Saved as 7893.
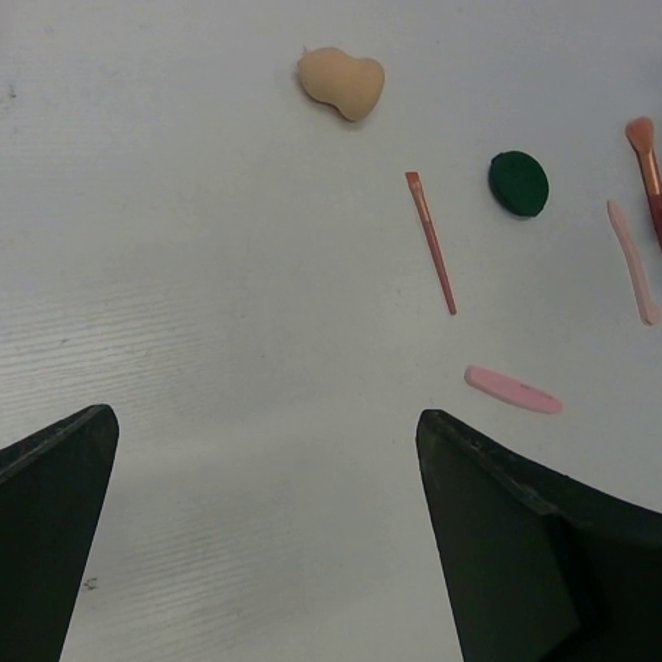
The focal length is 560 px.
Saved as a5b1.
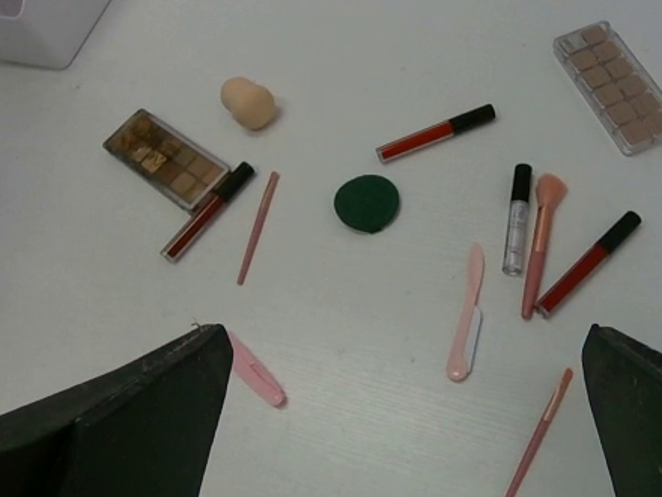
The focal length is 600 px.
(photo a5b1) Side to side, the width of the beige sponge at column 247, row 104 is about 3.8 centimeters.
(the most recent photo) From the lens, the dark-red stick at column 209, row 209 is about 48.9 centimeters away.
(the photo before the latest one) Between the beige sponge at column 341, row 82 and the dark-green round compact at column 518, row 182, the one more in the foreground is the beige sponge.
